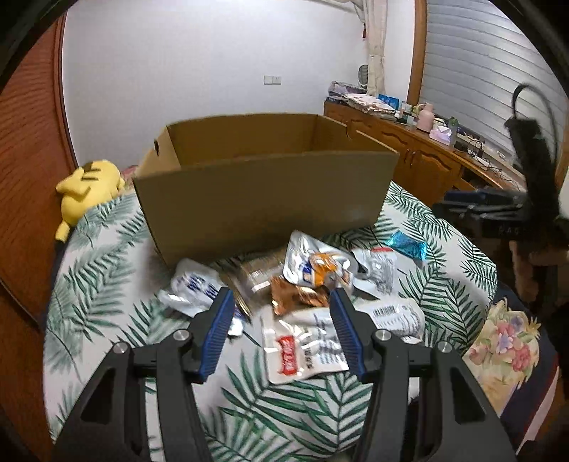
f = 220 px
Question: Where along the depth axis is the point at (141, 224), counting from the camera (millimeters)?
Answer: 298 millimetres.

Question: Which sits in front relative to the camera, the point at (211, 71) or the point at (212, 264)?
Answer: The point at (212, 264).

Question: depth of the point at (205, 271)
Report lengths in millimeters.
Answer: 220 millimetres.

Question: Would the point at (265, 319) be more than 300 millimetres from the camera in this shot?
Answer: Nope.

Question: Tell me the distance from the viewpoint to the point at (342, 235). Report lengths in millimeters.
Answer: 303 millimetres.

